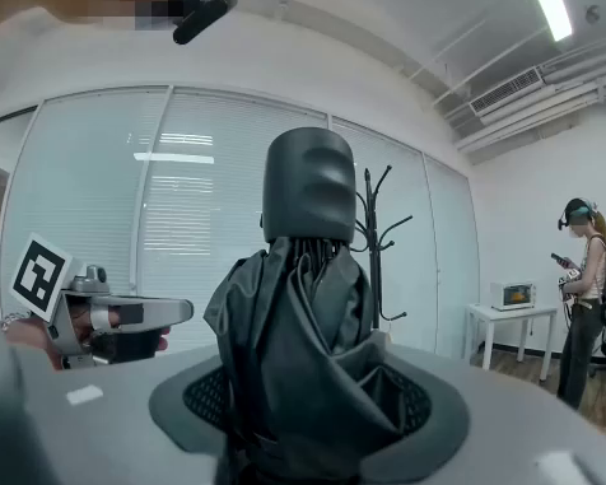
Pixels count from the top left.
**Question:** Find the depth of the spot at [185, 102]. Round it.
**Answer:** Somewhere near 97 centimetres.

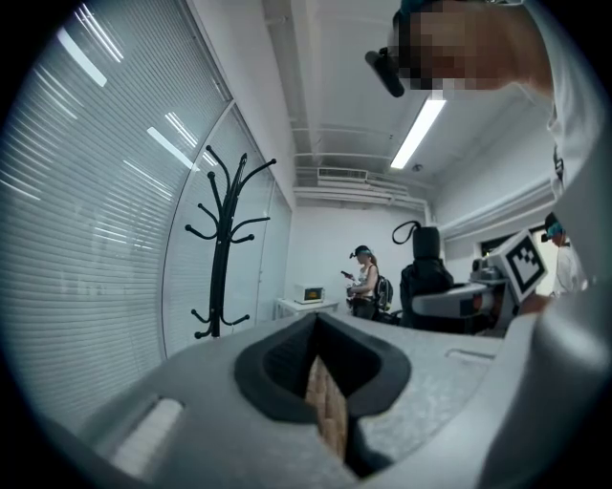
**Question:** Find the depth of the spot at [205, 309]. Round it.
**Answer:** Somewhere near 78 centimetres.

